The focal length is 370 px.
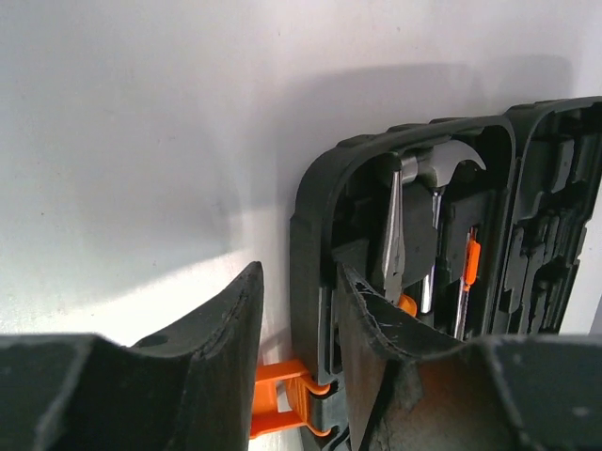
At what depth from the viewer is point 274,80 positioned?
145 mm

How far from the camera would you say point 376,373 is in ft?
0.20

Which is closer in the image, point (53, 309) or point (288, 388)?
point (53, 309)

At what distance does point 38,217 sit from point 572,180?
13.94 inches

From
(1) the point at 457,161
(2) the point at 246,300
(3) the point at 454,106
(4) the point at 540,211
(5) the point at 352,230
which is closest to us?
(2) the point at 246,300

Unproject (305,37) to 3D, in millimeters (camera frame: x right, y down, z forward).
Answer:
(1, -77, 147)

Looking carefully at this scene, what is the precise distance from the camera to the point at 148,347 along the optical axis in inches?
2.73

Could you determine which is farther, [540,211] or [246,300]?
[540,211]

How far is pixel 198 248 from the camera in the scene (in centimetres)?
14.7

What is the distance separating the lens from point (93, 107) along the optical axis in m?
0.11

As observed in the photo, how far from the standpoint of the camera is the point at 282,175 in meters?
0.16

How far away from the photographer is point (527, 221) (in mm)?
296

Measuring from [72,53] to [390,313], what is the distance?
116 millimetres

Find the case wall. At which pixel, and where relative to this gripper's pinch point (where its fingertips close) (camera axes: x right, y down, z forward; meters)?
[306, 254], offset (0.003, -0.007, 0.004)

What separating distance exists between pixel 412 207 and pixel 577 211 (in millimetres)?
225

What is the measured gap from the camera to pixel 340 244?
16.0cm

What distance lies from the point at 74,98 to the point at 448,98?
0.611ft

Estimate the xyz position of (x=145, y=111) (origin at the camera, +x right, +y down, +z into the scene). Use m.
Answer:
(-0.053, -0.038, 0.121)
